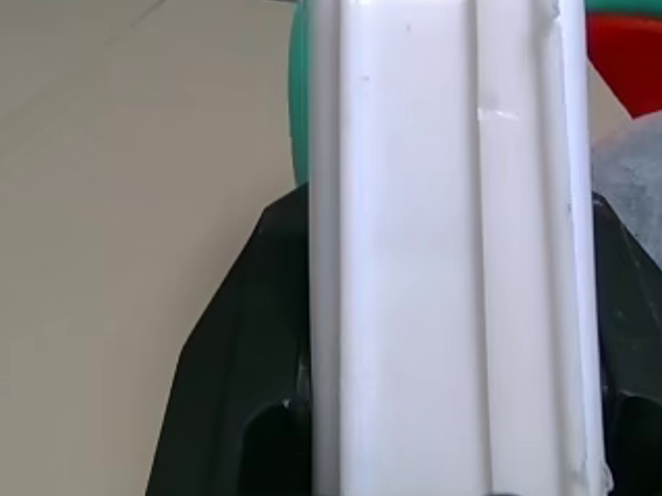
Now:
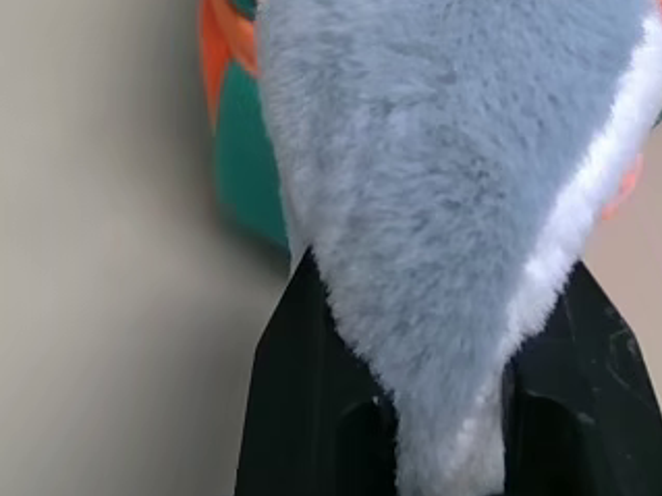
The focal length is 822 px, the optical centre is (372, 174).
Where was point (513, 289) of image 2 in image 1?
moved
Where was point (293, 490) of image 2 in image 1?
on the gripper
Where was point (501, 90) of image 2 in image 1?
moved
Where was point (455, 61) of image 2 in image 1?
moved
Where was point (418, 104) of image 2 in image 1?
moved
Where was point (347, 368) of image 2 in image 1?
on the gripper
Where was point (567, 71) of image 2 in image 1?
moved
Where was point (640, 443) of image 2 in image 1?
on the gripper
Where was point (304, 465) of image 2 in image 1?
on the gripper
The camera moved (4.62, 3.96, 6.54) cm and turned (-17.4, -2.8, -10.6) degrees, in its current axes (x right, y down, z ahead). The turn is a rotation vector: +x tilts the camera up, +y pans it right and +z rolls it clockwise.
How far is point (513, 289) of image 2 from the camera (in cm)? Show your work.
Same point in image 1: it moved, so can't triangulate
Depth by eye ≈ 8.4 cm
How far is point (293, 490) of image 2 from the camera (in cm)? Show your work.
Same point in image 1: it moves with the camera, so can't triangulate
Depth by eye ≈ 7.5 cm
